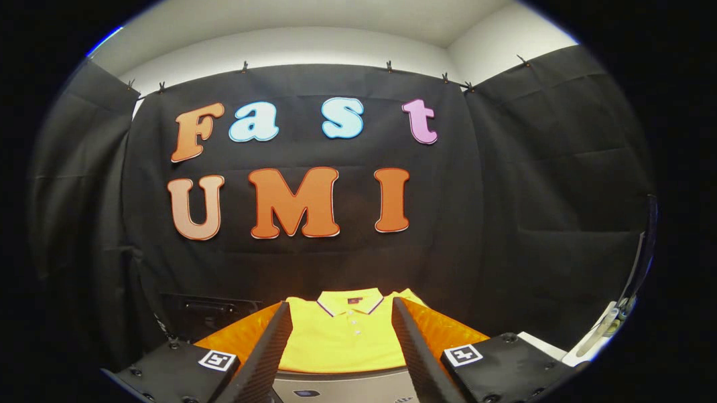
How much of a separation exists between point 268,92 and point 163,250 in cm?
104.6

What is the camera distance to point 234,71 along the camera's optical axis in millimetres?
817

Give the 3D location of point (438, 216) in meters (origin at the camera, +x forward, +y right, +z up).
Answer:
(1.009, 0.395, -0.081)

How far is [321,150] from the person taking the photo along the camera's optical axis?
90.4 cm

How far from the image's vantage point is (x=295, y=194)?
0.873 meters

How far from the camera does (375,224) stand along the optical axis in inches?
37.15

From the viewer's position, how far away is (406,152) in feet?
3.249

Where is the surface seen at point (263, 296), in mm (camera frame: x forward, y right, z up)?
(821, -424, -493)

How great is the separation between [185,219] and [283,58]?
111.5 centimetres

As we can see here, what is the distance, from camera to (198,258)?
29.85 inches

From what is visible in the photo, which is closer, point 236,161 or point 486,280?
point 236,161

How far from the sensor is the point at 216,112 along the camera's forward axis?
798mm

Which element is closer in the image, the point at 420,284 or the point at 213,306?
the point at 213,306

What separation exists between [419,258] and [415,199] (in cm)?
32.1

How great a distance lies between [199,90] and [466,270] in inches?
73.07

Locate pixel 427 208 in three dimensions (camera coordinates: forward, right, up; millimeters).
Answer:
(1000, 333, -36)

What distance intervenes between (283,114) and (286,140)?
0.513ft

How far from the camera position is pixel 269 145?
2.807ft

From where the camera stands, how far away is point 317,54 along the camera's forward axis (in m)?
0.954

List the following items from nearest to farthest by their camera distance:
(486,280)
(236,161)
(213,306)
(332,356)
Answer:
1. (332,356)
2. (213,306)
3. (236,161)
4. (486,280)

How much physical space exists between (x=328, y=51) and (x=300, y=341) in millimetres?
1508

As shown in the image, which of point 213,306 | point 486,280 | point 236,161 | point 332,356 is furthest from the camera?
point 486,280
